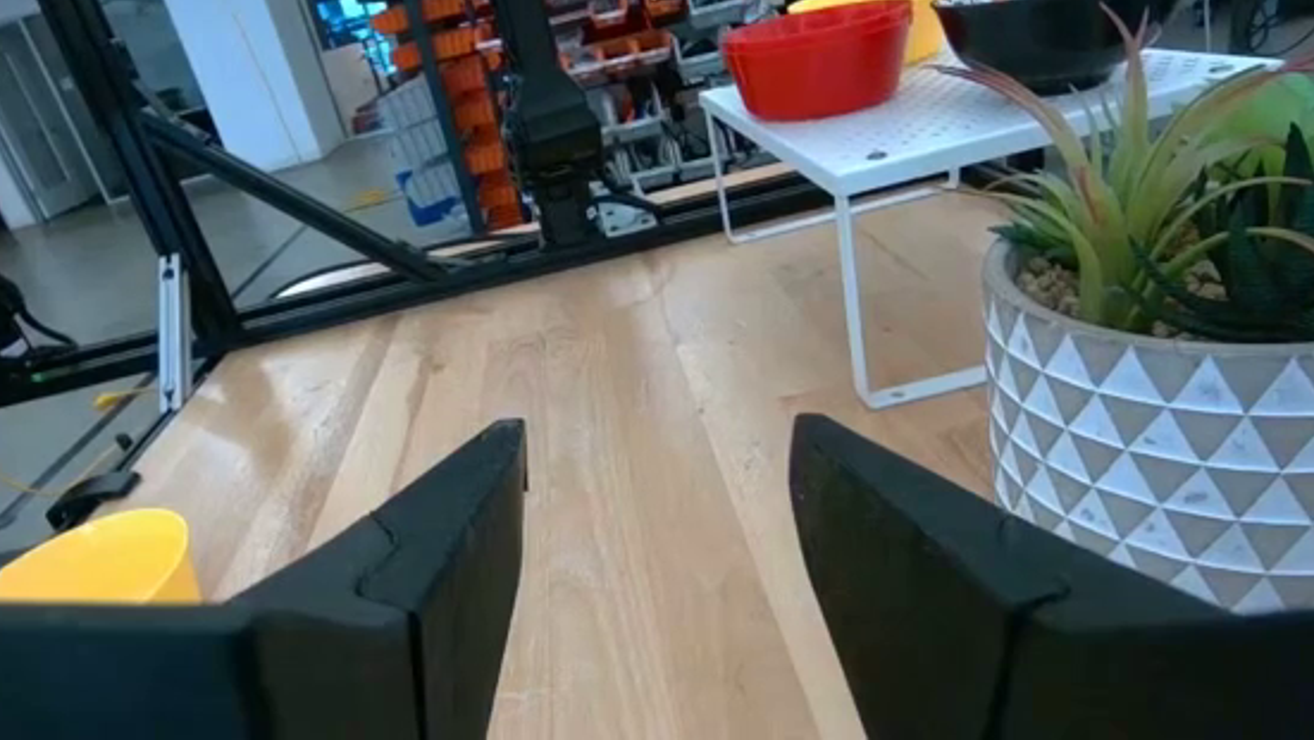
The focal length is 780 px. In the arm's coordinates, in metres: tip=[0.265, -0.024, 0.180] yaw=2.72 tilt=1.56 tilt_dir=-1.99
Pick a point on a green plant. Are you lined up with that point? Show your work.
Green plant: pixel (1267, 225)
Going straight down, the gripper lands: below the image
Offset right in the image: about 0.167 m
Offset up in the image: about 0.102 m
Image right, in the arm's axes = (cos(yaw), sin(yaw)) = (cos(2.72), sin(2.72)) = (-0.912, 0.409)
Image up, in the arm's axes = (-sin(yaw), cos(yaw)) = (-0.409, -0.912)
Move = offset right * image right + offset up * image up = 0.167 * (-0.912, 0.409) + 0.102 * (-0.409, -0.912) = (-0.194, -0.025) m
Goal = tip + move = (0.265, -0.024) + (-0.194, -0.025) = (0.071, -0.049) m
Distance to move = sqrt((-0.194)^2 + (-0.025)^2) = 0.196 m
Lined up (within 0.02 m)? 0.196 >= 0.02, so no
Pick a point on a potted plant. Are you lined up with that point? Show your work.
Potted plant: pixel (1160, 266)
Going straight down, the gripper lands: below the image
Offset right in the image: about 0.149 m
Offset up in the image: about 0.116 m
Image right, in the arm's axes = (cos(yaw), sin(yaw)) = (cos(2.72), sin(2.72)) = (-0.912, 0.409)
Image up, in the arm's axes = (-sin(yaw), cos(yaw)) = (-0.409, -0.912)
Move = offset right * image right + offset up * image up = 0.149 * (-0.912, 0.409) + 0.116 * (-0.409, -0.912) = (-0.183, -0.045) m
Goal = tip + move = (0.265, -0.024) + (-0.183, -0.045) = (0.082, -0.069) m
Distance to move = sqrt((-0.183)^2 + (-0.045)^2) = 0.188 m
Lined up (within 0.02 m)? 0.188 >= 0.02, so no
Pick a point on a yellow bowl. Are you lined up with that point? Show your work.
Yellow bowl: pixel (115, 562)
Going straight down, the gripper lands: below the image
Offset right in the image: about -0.305 m
Offset up in the image: about 0.243 m
Image right, in the arm's axes = (cos(yaw), sin(yaw)) = (cos(2.72), sin(2.72)) = (-0.912, 0.409)
Image up, in the arm's axes = (-sin(yaw), cos(yaw)) = (-0.409, -0.912)
Move = offset right * image right + offset up * image up = -0.305 * (-0.912, 0.409) + 0.243 * (-0.409, -0.912) = (0.179, -0.346) m
Goal = tip + move = (0.265, -0.024) + (0.179, -0.346) = (0.444, -0.370) m
Distance to move = sqrt(0.179^2 + (-0.346)^2) = 0.390 m
Lined up (within 0.02 m)? 0.390 >= 0.02, so no
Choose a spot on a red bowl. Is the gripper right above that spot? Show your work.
Red bowl: pixel (816, 63)
Going straight down, the gripper lands: below the image
Offset right in the image: about 0.135 m
Offset up in the image: about 0.393 m
Image right, in the arm's axes = (cos(yaw), sin(yaw)) = (cos(2.72), sin(2.72)) = (-0.912, 0.409)
Image up, in the arm's axes = (-sin(yaw), cos(yaw)) = (-0.409, -0.912)
Move = offset right * image right + offset up * image up = 0.135 * (-0.912, 0.409) + 0.393 * (-0.409, -0.912) = (-0.284, -0.303) m
Goal = tip + move = (0.265, -0.024) + (-0.284, -0.303) = (-0.019, -0.327) m
Distance to move = sqrt((-0.284)^2 + (-0.303)^2) = 0.415 m
Lined up (within 0.02 m)? 0.415 >= 0.02, so no
